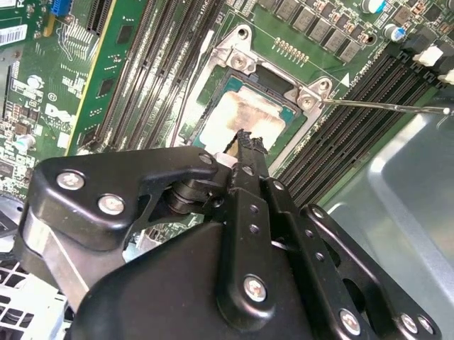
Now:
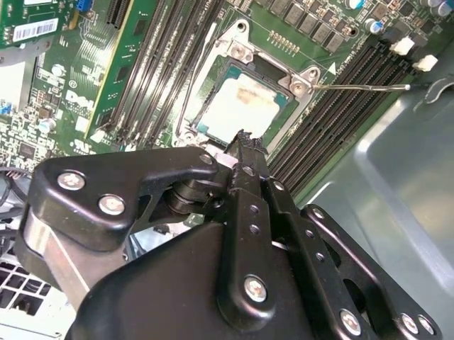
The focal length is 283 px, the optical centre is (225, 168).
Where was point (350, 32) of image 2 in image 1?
[367, 40]
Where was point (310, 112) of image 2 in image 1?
[319, 128]
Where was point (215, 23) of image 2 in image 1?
[212, 29]
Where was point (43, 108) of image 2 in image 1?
[20, 123]
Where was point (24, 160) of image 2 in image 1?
[2, 179]
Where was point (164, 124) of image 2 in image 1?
[156, 140]
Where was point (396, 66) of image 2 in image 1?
[418, 78]
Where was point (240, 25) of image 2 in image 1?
[241, 32]
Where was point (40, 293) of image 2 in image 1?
[20, 324]
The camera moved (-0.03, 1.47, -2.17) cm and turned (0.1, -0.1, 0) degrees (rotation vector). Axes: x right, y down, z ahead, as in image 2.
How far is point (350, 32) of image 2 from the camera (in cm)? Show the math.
Same point in image 1: (367, 40)
Lens distortion: small
Corrected for the turn = (367, 40) rotated by (-0.1, 0.1, 0) degrees = (368, 40)
Parallax in x = 368 - 350 = 18 px
Pixels from centre = 368 - 225 = 143 px
Depth = (focal length × move right - pixels from centre × move ahead) / parallax = (283 × (-0.03) - 143 × (-2.17)) / 18 = (-8.49 - (-310.31)) / 18 = 301.82 / 18 = 16.8 cm
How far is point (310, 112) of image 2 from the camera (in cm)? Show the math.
Same point in image 1: (319, 128)
Lens distortion: small
Corrected for the turn = (319, 128) rotated by (-0.1, 0.1, 0) degrees = (320, 128)
Parallax in y = 128 - 112 = 16 px
Pixels from centre = 128 - 168 = -40 px
Depth = (focal length × move down - pixels from centre × move ahead) / parallax = (283 × 1.47 - (-40) × (-2.17)) / 16 = (416.01 - 86.8) / 16 = 329.21 / 16 = 20.6 cm
